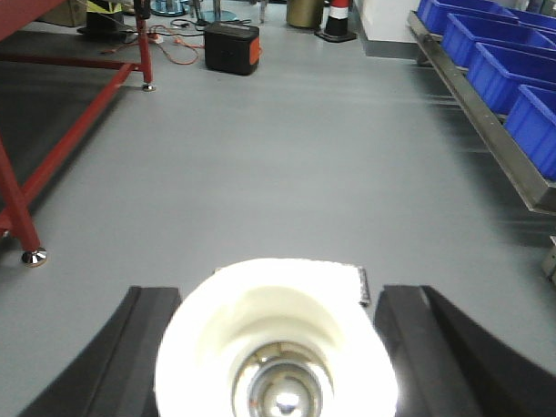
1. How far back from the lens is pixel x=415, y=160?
208.2 cm.
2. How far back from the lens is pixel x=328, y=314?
10.8 cm.
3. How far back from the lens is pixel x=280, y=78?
267.9 cm.
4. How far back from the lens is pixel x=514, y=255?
165.0 cm.
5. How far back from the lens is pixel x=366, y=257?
160.8 cm.
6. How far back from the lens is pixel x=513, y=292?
151.9 cm.
